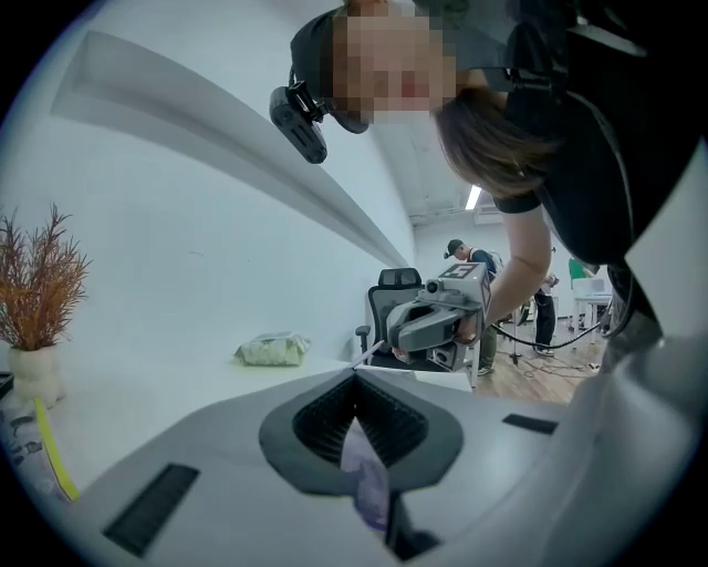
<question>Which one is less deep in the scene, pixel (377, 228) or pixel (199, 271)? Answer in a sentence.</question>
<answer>Pixel (199, 271) is closest.</answer>
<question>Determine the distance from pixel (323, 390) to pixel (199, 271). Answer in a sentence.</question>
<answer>I'd say 512mm.</answer>
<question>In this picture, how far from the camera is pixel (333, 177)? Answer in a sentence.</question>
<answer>The depth is 759mm.</answer>
